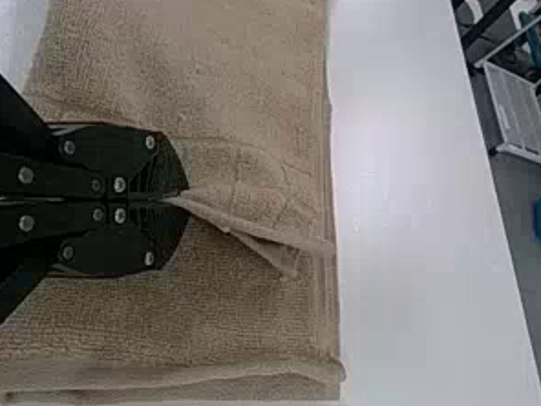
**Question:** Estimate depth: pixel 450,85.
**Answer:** Estimated at 38.8 cm.

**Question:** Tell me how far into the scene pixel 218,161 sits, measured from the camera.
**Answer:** Maybe 22.3 cm.

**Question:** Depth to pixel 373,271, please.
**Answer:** Roughly 26.0 cm from the viewpoint.

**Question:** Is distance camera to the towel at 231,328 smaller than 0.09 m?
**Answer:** No.

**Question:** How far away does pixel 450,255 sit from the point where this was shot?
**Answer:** Its depth is about 29.1 cm.

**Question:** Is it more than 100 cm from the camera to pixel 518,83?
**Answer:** Yes.

